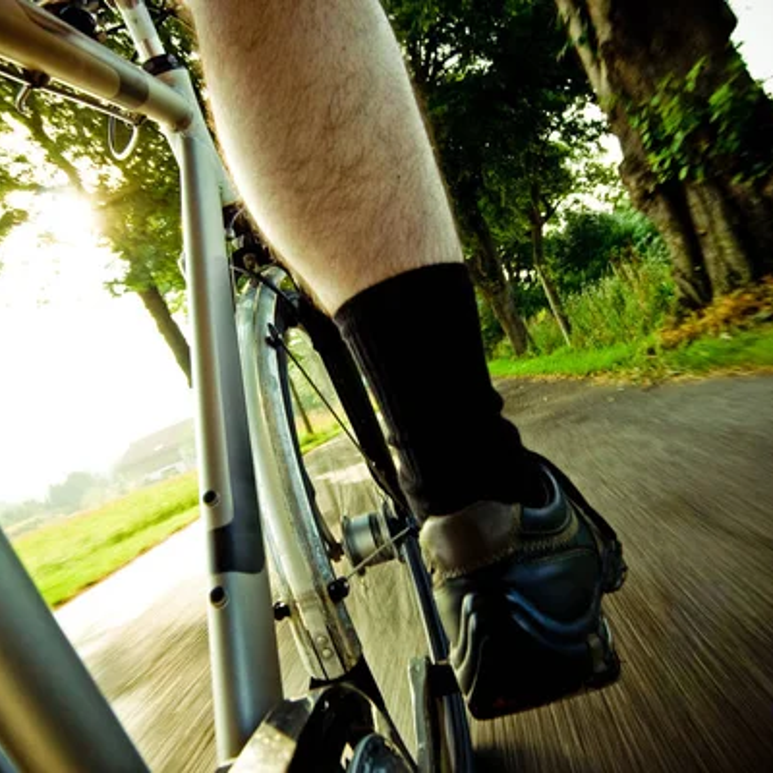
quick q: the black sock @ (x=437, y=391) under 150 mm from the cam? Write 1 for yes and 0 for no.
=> 0
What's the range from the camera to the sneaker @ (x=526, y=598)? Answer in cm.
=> approx. 38 cm
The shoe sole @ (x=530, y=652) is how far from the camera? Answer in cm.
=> approx. 38 cm
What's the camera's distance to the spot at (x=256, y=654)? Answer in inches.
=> approx. 14 in
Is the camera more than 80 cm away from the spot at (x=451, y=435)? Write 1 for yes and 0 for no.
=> 0
